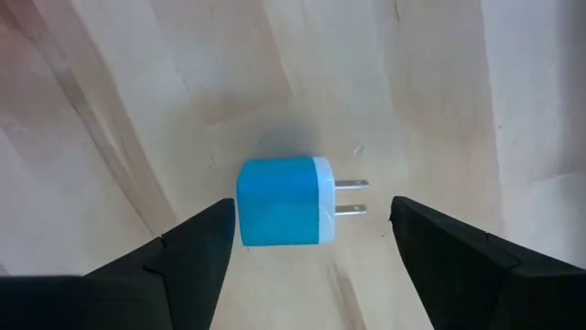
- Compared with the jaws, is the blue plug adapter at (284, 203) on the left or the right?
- left
